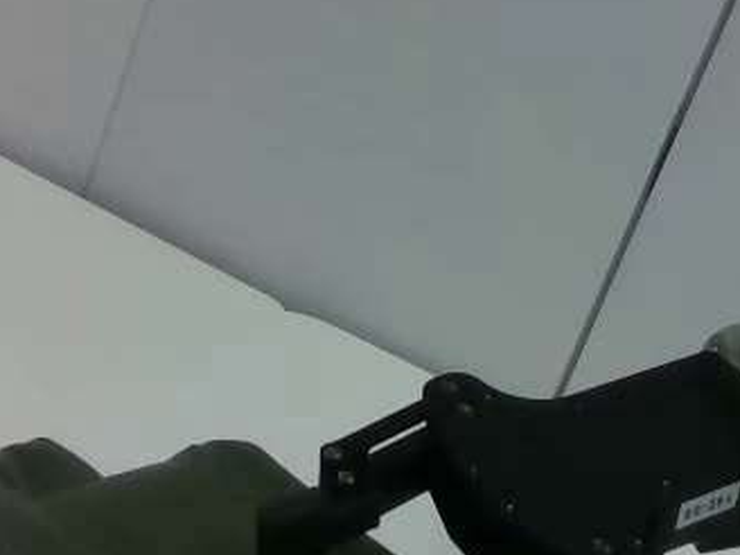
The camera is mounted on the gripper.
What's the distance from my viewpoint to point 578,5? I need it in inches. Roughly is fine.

33 in

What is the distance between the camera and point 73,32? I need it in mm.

1000 mm

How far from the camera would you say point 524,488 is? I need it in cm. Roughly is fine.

38 cm

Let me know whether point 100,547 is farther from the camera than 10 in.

Yep

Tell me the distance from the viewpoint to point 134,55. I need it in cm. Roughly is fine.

98 cm

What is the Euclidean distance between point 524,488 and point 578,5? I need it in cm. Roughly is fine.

53 cm

